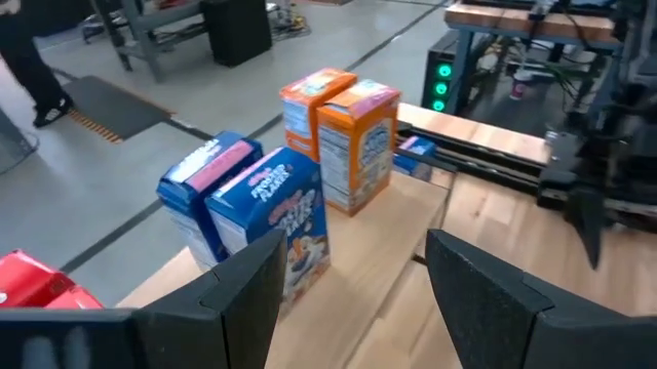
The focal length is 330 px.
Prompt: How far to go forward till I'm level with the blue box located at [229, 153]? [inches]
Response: 5.5

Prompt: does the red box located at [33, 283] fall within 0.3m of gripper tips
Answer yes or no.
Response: Yes.

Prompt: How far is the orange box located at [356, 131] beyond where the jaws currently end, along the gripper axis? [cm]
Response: 18.9

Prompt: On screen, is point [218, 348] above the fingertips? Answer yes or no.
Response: No.

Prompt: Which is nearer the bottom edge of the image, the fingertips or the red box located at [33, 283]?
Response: The red box located at [33, 283].

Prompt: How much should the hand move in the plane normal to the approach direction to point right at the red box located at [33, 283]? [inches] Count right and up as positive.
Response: (-6.6, -2.0)

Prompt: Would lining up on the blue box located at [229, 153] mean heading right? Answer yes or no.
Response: No.

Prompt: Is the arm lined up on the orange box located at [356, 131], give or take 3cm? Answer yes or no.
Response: Yes.

